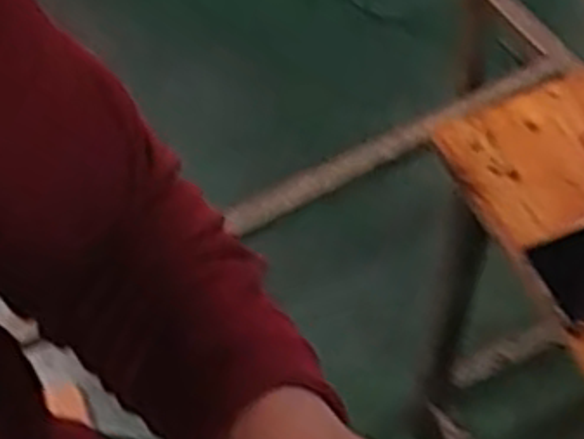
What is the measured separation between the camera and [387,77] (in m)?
1.80

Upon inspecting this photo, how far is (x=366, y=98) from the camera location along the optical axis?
182.5 centimetres

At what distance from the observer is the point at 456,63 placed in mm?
1721

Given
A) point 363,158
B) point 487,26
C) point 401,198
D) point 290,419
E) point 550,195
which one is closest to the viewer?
point 290,419

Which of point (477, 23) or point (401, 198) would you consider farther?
point (477, 23)

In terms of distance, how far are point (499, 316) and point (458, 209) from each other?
0.571ft

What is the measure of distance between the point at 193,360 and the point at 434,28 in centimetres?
147.3

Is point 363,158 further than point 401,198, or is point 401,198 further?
point 401,198

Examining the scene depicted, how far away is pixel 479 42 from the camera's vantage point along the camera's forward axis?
5.592 feet

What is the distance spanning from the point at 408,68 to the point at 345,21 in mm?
161

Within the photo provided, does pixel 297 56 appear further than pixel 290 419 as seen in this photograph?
Yes

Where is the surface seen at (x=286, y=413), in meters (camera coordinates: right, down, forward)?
(-0.002, 0.063, 0.329)

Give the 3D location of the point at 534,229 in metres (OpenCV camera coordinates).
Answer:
(0.182, 0.008, 0.746)

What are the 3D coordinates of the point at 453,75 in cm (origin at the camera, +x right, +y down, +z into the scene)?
(27.6, -24.7, 172.1)

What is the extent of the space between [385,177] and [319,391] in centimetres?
109.1

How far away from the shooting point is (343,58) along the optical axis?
1.85 metres

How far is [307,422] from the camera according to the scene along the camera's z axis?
0.33m

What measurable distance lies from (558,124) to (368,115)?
103.2cm

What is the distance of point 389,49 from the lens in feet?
5.91

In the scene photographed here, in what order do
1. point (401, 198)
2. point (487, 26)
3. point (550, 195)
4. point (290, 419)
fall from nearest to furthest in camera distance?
point (290, 419) → point (550, 195) → point (401, 198) → point (487, 26)

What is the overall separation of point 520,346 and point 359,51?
0.78 meters

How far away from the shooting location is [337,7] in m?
1.88

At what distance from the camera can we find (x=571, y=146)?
0.79 meters
